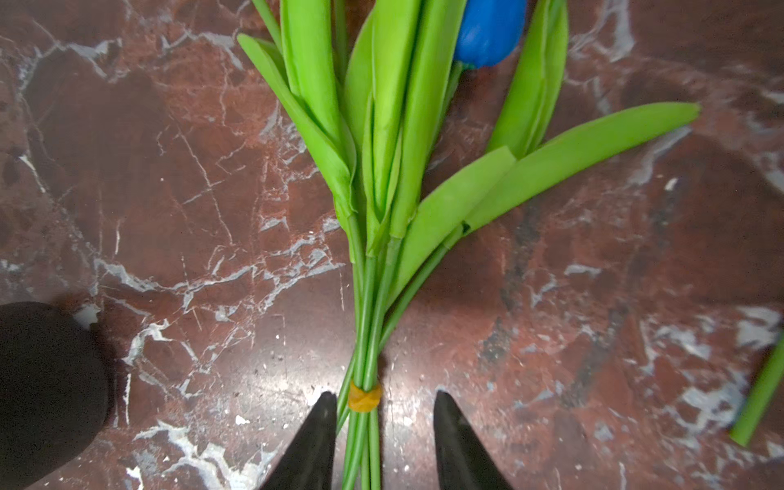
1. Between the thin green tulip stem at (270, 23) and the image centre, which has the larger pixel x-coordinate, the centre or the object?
The centre.
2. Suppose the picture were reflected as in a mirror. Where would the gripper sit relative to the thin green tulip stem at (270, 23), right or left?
Left.
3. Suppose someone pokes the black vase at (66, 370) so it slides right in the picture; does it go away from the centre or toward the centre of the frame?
Toward the centre.
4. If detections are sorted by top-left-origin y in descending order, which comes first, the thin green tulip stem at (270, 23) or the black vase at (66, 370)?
The black vase.
